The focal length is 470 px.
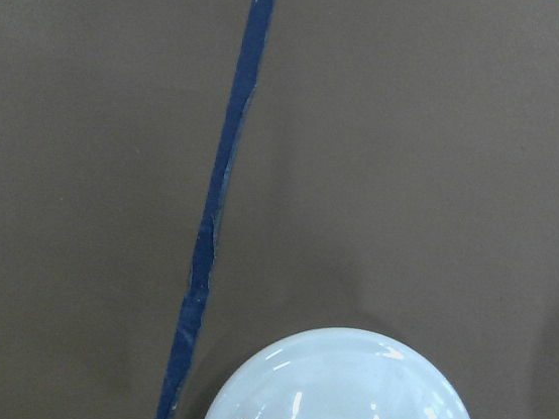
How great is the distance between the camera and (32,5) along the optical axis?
196 millimetres

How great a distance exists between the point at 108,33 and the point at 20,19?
37mm

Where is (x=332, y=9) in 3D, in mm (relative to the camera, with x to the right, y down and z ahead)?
(22, -84, 199)

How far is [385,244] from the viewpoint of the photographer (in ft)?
0.632

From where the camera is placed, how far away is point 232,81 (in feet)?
0.640

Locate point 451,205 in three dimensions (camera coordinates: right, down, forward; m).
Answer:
(0.071, -0.002, 0.195)

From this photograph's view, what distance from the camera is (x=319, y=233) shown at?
192 millimetres

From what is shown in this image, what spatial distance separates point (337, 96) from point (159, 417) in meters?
0.148

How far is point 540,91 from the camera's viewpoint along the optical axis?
0.655 feet

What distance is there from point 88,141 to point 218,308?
8.6cm

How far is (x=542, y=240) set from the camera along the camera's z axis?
0.640ft

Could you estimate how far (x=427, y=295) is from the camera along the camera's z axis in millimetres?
192

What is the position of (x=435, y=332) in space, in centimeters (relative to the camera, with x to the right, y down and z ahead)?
(6.4, 5.0, 19.1)

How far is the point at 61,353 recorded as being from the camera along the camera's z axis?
186mm

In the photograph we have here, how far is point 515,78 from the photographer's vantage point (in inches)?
7.86

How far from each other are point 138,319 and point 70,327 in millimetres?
27

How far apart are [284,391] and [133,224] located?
0.089m

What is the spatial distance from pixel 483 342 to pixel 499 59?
0.391 ft
